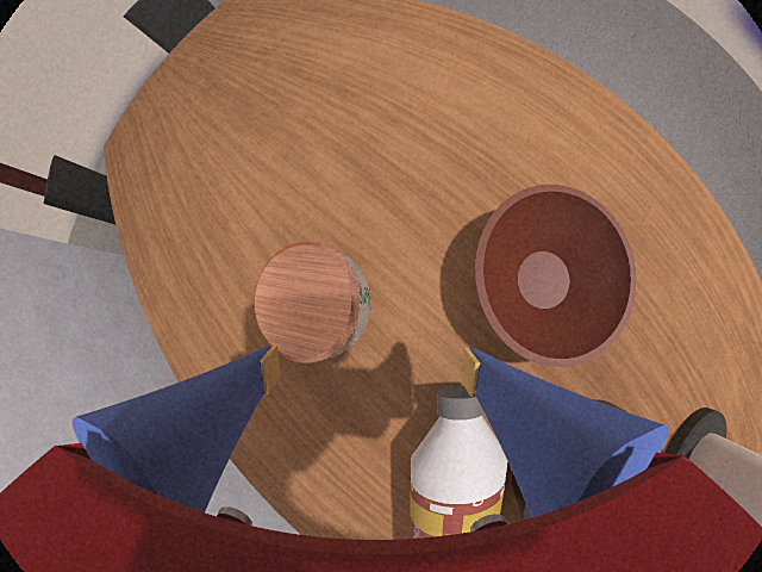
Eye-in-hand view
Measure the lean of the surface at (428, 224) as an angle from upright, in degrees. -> 90
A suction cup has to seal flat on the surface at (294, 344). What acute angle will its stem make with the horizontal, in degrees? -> 90
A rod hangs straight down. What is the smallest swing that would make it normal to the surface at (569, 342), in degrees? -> 55
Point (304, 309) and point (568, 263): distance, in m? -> 0.187
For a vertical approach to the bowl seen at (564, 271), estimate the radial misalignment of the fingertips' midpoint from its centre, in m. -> 0.110
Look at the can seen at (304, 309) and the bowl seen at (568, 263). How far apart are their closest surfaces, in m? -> 0.073
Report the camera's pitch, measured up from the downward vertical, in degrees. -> 15
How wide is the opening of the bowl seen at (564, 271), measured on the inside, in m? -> 0.099
